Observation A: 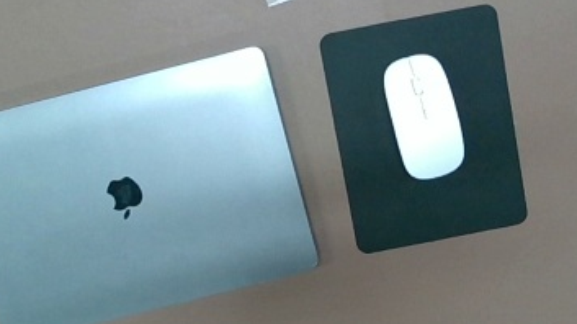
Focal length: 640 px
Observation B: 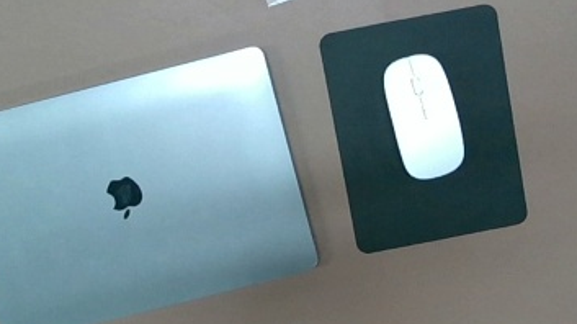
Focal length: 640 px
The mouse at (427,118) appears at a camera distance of 57.8 centimetres.
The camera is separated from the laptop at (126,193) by 56.9 centimetres.
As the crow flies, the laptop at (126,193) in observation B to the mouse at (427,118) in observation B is 28.0 centimetres.
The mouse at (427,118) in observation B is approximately 5.8 centimetres in width.
